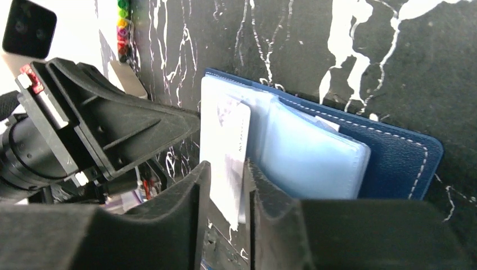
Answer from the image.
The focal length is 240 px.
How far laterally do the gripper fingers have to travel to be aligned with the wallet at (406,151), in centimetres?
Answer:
7.0 right
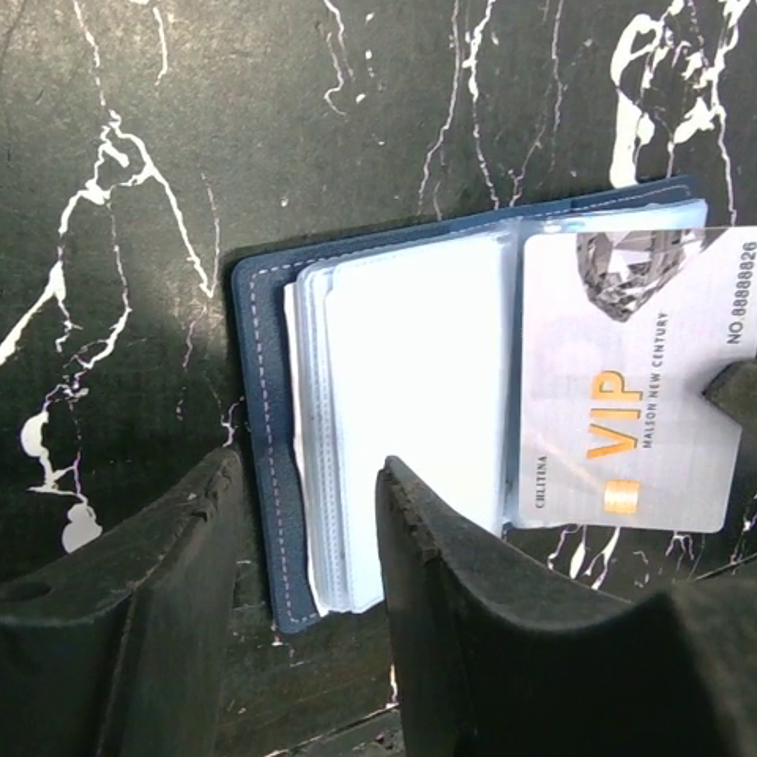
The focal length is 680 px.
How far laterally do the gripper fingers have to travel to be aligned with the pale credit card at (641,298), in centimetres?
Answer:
8.0 right
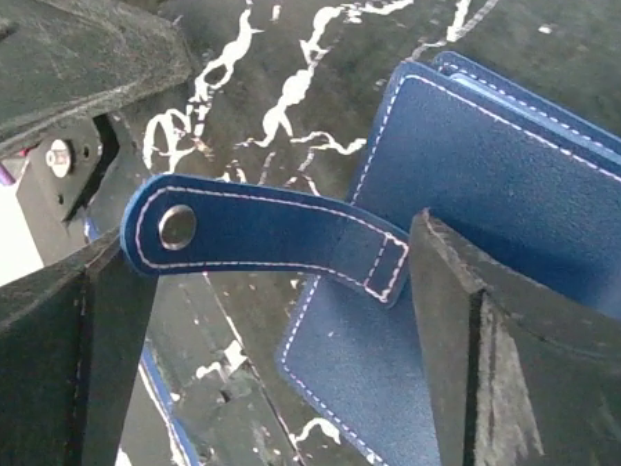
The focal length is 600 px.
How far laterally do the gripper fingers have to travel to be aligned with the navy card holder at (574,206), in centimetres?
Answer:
6.4 right
